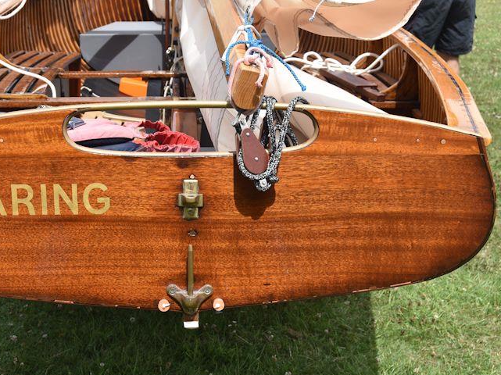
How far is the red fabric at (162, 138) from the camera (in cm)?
230.5
